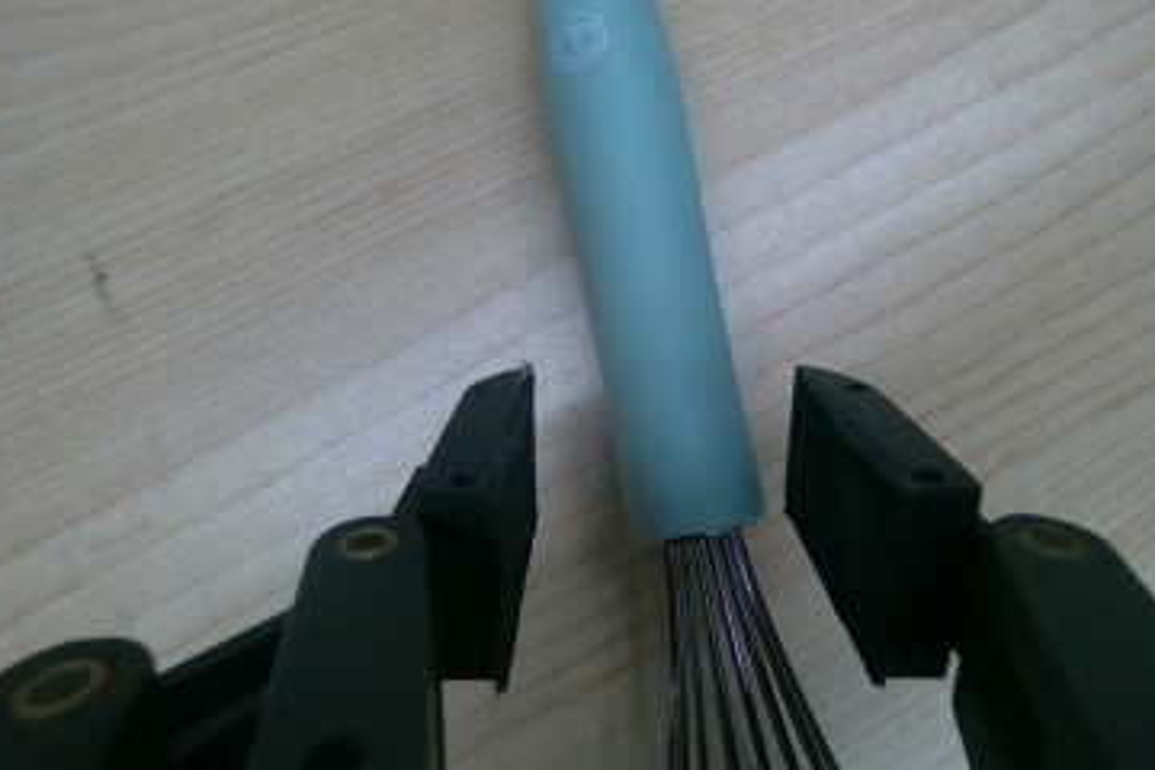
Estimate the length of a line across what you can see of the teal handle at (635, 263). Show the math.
Physical span ≈ 2.1 cm
Opposite edges: (581, 275), (707, 249)
Span in pixels = √((707 − 581)² + (275 − 249)²) = 129 px
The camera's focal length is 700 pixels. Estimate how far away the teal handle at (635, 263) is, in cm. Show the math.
Depth = focal length × physical span / span in pixels = 700 × 2.1 / 129 = 11.4 cm
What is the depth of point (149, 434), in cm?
13.3
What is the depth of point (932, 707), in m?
0.127
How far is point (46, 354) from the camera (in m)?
0.134
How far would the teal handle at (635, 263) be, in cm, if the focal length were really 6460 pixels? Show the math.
Depth = focal length × physical span / span in pixels = 6460 × 2.1 / 129 = 105.2 cm
